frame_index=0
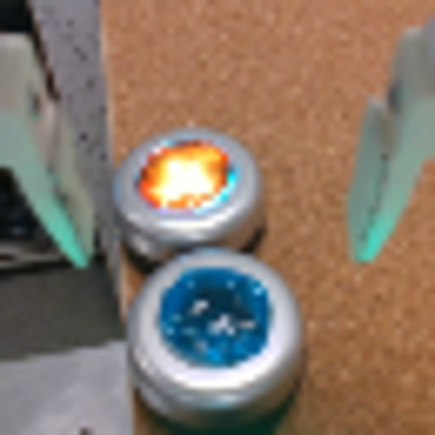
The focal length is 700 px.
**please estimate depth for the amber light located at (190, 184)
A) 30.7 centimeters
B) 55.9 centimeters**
A

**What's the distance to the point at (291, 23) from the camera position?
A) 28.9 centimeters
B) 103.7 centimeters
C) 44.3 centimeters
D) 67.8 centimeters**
C

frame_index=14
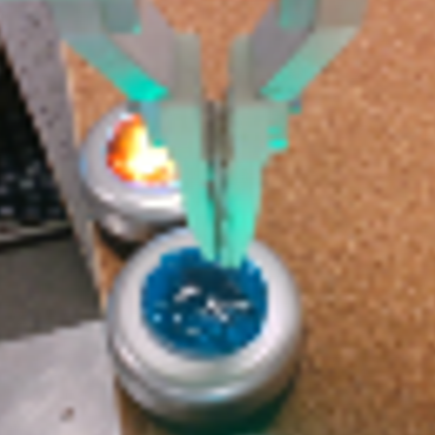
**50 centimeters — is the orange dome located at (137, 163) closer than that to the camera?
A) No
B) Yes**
B

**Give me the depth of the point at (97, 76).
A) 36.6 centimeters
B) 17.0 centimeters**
A

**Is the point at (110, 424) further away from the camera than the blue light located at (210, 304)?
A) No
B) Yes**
B

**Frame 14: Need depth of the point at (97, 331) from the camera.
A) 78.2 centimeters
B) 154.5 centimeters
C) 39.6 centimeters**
A

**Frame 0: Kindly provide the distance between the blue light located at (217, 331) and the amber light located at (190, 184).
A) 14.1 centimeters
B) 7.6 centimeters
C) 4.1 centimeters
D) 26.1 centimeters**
B

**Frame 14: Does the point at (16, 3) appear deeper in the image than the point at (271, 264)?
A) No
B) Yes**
B

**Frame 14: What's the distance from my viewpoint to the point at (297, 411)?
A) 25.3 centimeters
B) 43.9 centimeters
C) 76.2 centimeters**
A

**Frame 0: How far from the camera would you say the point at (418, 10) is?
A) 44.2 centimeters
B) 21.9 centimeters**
A

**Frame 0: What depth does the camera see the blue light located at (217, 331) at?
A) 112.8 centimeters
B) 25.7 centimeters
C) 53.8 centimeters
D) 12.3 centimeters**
B

